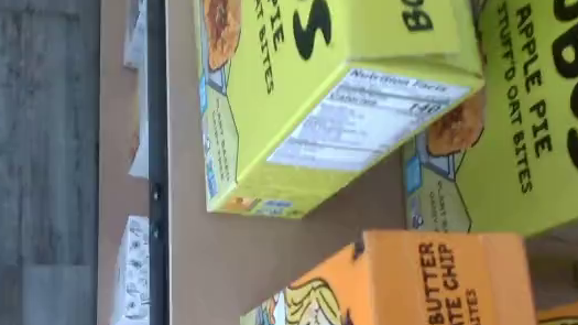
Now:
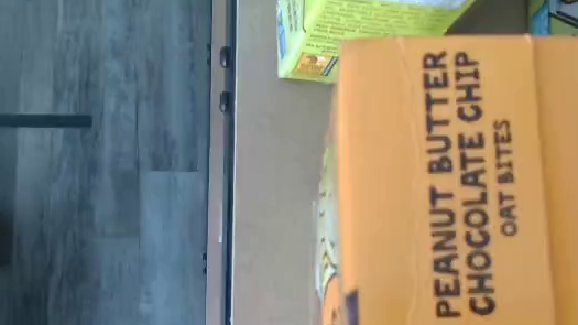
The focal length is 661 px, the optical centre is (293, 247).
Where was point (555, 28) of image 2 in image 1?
[425, 175]
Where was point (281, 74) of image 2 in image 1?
[210, 208]
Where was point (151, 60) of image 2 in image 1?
[36, 156]
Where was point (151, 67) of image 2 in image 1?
[36, 163]
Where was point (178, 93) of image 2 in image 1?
[64, 188]
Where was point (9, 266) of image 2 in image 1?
out of view
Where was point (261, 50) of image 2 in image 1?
[191, 188]
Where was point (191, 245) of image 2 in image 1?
out of view
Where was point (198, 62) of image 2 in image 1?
[84, 158]
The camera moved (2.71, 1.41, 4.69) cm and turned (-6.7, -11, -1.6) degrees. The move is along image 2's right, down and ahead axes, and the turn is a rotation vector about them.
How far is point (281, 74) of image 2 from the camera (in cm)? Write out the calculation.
Match in image 1: (210, 208)
Lens distortion: small
Without the rotation = (210, 208) rotated by (6.7, 11, 1.6) degrees = (339, 129)
Disparity in x = 339 - 281 = 58 px
Pixels from centre = 339 - 293 = 46 px
Depth = (focal length * move right - pixels from centre * move ahead) / disparity = (661 * 2.71 - 46 * 4.69) / 58 = (1791.31 - 215.74) / 58 = 1575.57 / 58 = 27.2 cm
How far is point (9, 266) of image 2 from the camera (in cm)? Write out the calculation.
Match in image 1: out of view, so can't triangulate
Depth by eye ≈ 93.7 cm
